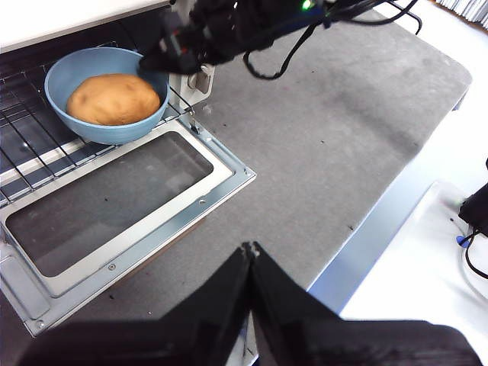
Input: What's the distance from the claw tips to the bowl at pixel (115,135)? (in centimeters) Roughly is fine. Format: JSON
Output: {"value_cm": 29}
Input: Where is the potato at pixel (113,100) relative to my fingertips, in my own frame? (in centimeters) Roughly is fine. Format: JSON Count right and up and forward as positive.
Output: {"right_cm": -15, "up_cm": 2, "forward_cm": 27}
